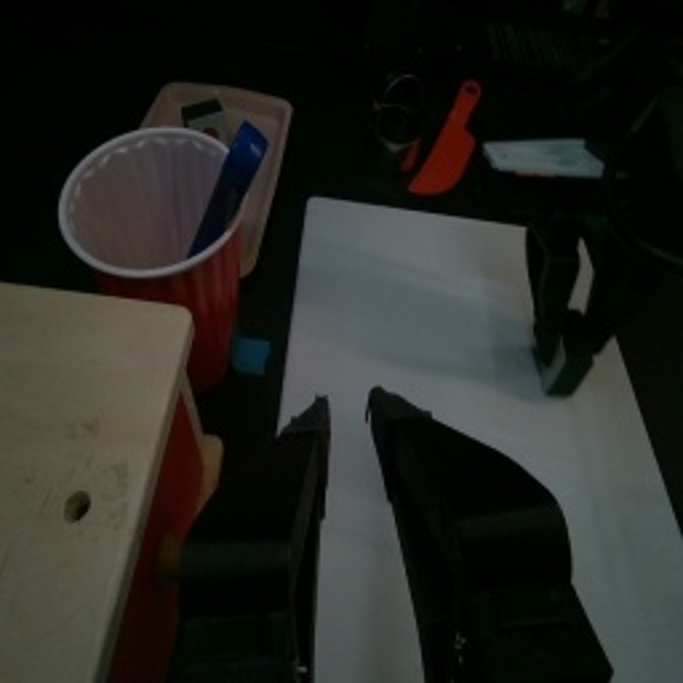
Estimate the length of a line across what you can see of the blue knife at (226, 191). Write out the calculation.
Physical span: about 1.3 cm
Edges: (214, 186), (241, 197)
Apparent span = sqrt((241 - 214)^2 + (197 - 186)^2) = 29 px
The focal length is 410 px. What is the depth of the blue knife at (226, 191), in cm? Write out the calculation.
Distance = focal length * physical span / apparent span = 410 * 1.3 / 29 = 18.4 cm
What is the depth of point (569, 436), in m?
0.301
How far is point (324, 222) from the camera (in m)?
0.396
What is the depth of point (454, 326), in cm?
34.4
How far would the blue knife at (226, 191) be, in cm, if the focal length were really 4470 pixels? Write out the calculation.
Distance = focal length * physical span / apparent span = 4470 * 1.3 / 29 = 200.4 cm
